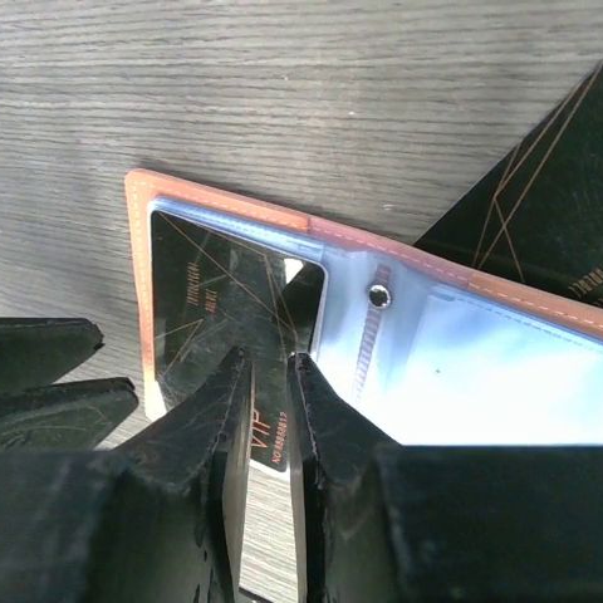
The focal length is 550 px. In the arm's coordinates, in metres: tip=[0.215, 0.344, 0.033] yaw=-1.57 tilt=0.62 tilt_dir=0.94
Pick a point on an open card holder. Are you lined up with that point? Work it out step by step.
Open card holder: at (548, 364)
Where the gripper would land if lowered vertically: (289, 344)
Error right in the picture: about 0.066 m
Error up in the picture: about 0.018 m, after correcting for the viewing angle (in raw pixels, the point is below the landing spot)
Picture right, in the arm's axes = (cos(yaw), sin(yaw)) = (cos(-1.57), sin(-1.57)) = (0.001, -1.000)
Picture up, in the arm's axes = (-sin(yaw), cos(yaw)) = (1.000, 0.001)
Move = error right * picture right + error up * picture up = 0.066 * (0.001, -1.000) + 0.018 * (1.000, 0.001) = (0.018, -0.066) m
New position = tip + move = (0.215, 0.344) + (0.018, -0.066) = (0.233, 0.278) m
Length of the move = sqrt(0.018^2 + (-0.066)^2) = 0.068 m
Lined up (within 0.02 m)? 0.068 >= 0.02, so no
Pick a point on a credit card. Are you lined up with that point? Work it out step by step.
Credit card: at (215, 295)
Where the gripper would land if lowered vertically: (289, 344)
Error right in the picture: about -0.025 m
Error up in the picture: about 0.010 m
Picture right, in the arm's axes = (cos(yaw), sin(yaw)) = (cos(-1.57), sin(-1.57)) = (0.001, -1.000)
Picture up, in the arm's axes = (-sin(yaw), cos(yaw)) = (1.000, 0.001)
Move = error right * picture right + error up * picture up = -0.025 * (0.001, -1.000) + 0.010 * (1.000, 0.001) = (0.010, 0.025) m
New position = tip + move = (0.215, 0.344) + (0.010, 0.025) = (0.225, 0.369) m
Length of the move = sqrt(0.010^2 + 0.025^2) = 0.027 m
Lined up (within 0.02 m)? 0.027 >= 0.02, so no
